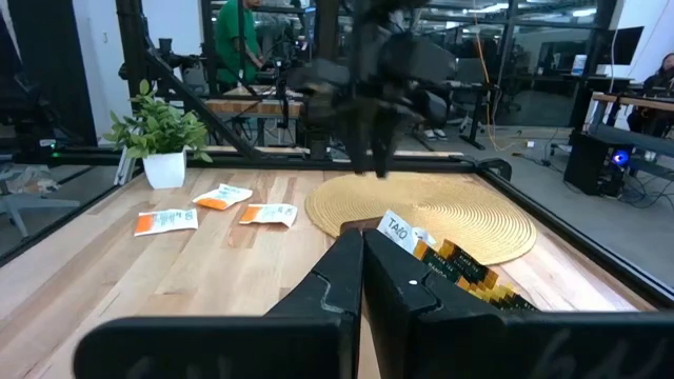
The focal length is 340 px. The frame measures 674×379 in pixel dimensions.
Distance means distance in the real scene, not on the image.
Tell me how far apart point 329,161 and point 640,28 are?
401.7 centimetres

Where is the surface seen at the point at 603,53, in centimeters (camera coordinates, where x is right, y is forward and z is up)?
(274.2, 345.6, 139.8)

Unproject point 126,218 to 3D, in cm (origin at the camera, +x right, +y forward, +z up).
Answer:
(-30.0, 48.8, -4.1)

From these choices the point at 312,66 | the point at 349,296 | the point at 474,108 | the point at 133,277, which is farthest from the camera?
the point at 474,108

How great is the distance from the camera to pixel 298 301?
62 mm

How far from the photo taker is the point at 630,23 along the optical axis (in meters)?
3.421

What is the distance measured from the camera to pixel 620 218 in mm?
2540

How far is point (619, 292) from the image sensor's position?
37.7cm

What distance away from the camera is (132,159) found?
22.63 inches

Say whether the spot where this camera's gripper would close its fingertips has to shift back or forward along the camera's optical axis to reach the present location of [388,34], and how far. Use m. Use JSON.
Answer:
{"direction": "forward", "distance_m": 0.235}

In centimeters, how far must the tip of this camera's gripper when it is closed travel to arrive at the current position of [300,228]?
38.0

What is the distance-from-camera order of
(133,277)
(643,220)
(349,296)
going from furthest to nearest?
(643,220), (133,277), (349,296)

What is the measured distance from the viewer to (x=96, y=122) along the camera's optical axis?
2781 millimetres

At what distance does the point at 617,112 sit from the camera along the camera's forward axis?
3.036 m

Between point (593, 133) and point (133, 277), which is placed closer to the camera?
point (133, 277)

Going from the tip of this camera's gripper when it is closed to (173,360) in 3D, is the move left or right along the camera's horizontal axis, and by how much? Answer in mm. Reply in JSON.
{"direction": "left", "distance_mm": 28}

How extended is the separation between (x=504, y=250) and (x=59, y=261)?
0.542 m

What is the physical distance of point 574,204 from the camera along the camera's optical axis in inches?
107.86

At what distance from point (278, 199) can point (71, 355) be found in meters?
0.350

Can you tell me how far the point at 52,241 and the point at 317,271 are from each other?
1.615 feet

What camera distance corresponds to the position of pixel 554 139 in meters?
4.096

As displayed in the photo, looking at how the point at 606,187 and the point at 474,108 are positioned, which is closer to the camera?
the point at 606,187

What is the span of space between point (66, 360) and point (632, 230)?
10.181ft

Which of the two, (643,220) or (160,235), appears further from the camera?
(643,220)

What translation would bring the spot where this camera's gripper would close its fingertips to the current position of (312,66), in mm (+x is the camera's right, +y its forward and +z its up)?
(-32, 203, 131)

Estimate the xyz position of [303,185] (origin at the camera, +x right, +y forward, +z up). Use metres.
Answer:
(-0.060, 0.641, 0.008)

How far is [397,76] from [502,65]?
4304 mm
